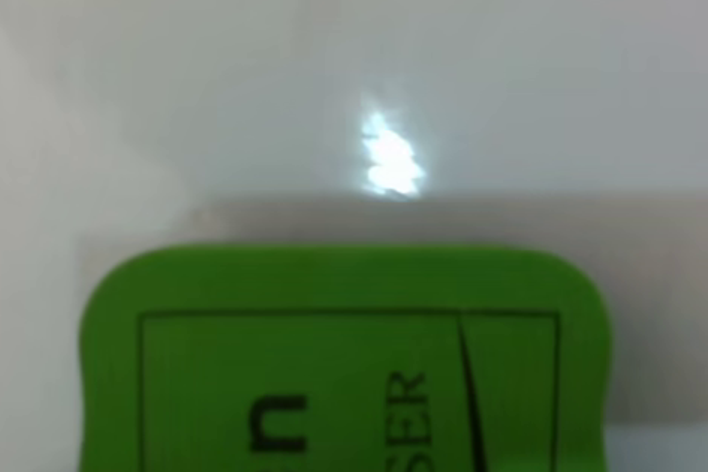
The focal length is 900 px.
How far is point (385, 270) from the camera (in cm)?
9.4
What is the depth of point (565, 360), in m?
0.09
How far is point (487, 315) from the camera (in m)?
0.09
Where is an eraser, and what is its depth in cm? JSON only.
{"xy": [343, 459], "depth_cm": 9.5}
